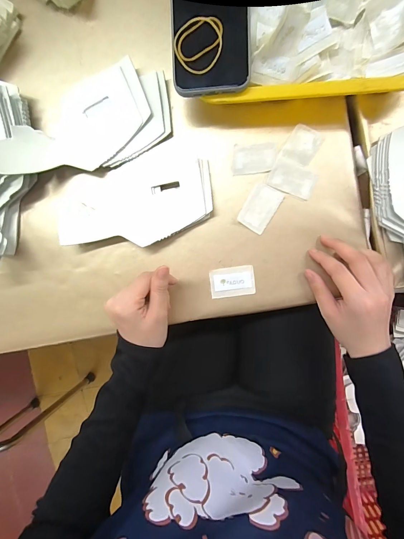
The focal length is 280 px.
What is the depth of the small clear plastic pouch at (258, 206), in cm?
33.5
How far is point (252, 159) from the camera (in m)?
0.330
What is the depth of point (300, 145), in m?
0.324
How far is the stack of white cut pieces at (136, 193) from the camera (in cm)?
34.0
